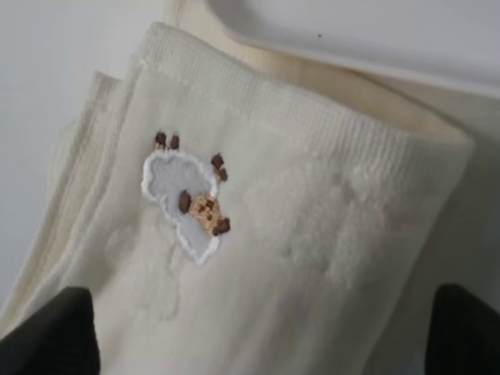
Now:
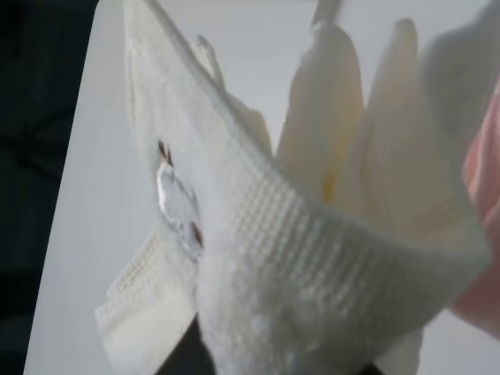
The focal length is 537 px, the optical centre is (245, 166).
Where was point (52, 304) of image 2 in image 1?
out of view
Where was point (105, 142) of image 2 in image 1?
out of view
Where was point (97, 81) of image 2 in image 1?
out of view
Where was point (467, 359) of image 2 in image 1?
out of view
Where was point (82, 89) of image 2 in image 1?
out of view
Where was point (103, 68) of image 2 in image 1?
out of view
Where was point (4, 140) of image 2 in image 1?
out of view
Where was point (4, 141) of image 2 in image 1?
out of view
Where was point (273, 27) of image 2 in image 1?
out of view
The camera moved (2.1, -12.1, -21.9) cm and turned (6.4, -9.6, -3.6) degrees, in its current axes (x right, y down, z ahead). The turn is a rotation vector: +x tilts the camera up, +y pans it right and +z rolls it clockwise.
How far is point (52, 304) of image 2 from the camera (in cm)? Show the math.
Match in image 1: out of view, so can't triangulate
Depth by eye ≈ 63.9 cm
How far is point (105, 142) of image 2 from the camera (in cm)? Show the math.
Match in image 1: out of view, so can't triangulate
Depth by eye ≈ 55.9 cm
